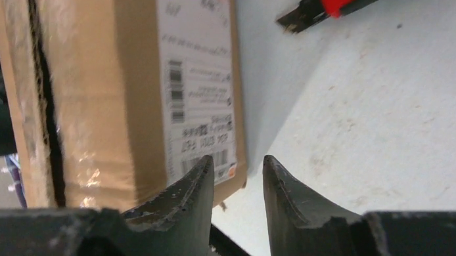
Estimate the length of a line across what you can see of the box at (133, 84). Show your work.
Real size ≈ 14.8 cm
Opposite edges: (7, 93), (240, 78)
Size in pixels = √((240 − 7)² + (93 − 78)²) = 233 px
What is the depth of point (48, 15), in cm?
14.0
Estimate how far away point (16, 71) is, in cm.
15.7
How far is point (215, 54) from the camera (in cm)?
18.8
